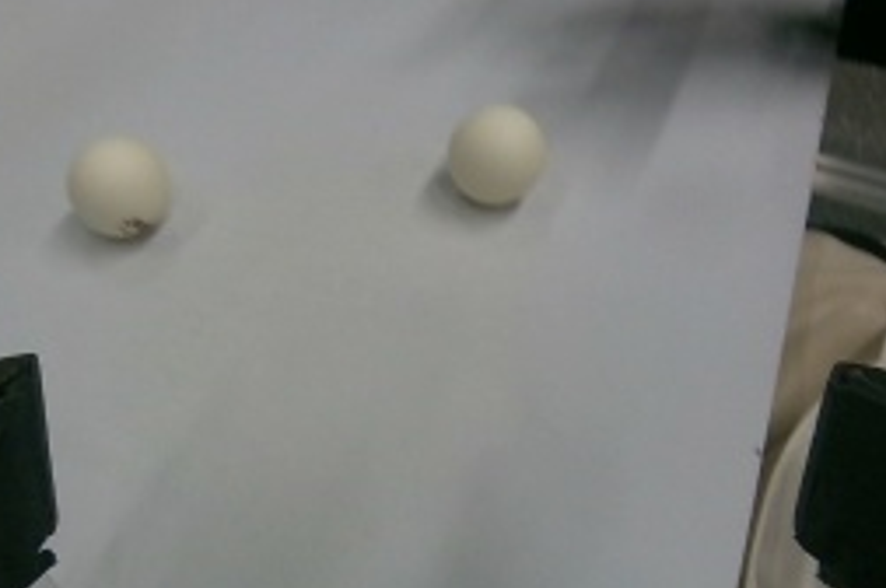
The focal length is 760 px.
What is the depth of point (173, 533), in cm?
24.2
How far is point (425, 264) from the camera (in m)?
0.311
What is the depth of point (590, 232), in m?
0.321
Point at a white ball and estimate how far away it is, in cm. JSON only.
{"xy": [495, 155], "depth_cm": 30.2}
